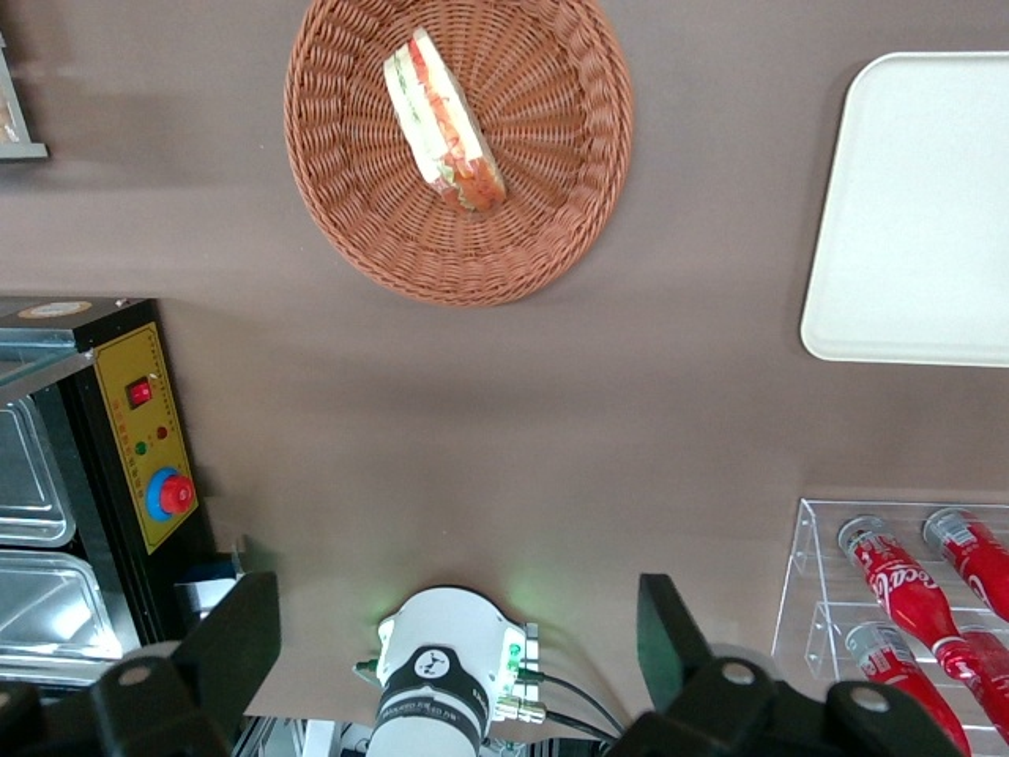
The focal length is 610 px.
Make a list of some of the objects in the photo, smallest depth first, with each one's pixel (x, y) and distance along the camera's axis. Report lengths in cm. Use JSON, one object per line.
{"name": "wrapped sandwich", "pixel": [451, 153], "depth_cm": 45.1}
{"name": "brown wicker basket", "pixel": [547, 82], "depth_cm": 52.9}
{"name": "red soda bottle", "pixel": [910, 596], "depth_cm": 54.8}
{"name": "white tray", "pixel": [912, 261], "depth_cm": 55.9}
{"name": "red soda bottle", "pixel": [882, 653], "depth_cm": 56.2}
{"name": "red soda bottle", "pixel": [962, 538], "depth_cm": 60.9}
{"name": "clear plastic container", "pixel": [35, 511], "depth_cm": 63.4}
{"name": "clear plastic container", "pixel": [825, 595], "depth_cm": 67.0}
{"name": "clear plastic container", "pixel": [52, 604], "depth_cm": 67.9}

